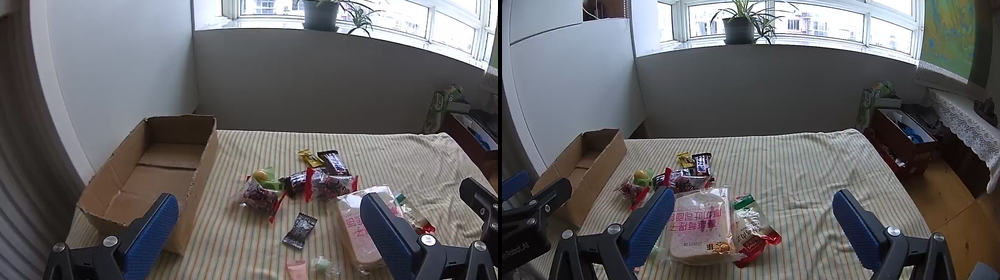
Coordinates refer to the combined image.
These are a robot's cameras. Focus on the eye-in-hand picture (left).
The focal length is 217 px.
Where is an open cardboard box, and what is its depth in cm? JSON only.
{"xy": [200, 175], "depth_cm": 29.3}
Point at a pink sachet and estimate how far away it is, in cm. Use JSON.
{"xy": [299, 279], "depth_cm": 20.4}
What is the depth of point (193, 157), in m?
0.389
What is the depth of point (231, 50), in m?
0.785
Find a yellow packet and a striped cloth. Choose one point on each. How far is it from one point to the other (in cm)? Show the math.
Yellow packet: at (307, 157), depth: about 39.1 cm
Striped cloth: at (379, 165), depth: about 38.0 cm
Gap across the image: about 14.5 cm
Depth gap = 39.1 - 38.0 = 1.1 cm
Total distance = sqrt(gap across the image^2 + depth gap^2) = sqrt(14.5^2 + 1.1^2) = 14.5 cm
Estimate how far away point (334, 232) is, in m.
0.263
